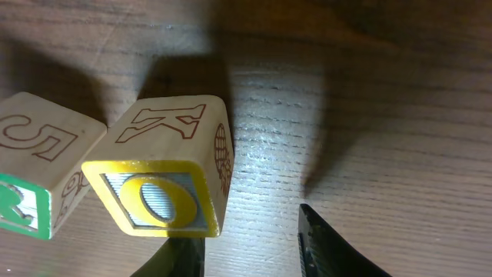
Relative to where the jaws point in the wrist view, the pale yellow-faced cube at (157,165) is 1.7 inches up.
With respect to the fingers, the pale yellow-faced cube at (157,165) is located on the left.
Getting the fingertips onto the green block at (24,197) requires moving 2.3 inches left, 1.1 inches up and 0.7 inches back.
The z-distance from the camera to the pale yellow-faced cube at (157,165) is 2.2 inches.
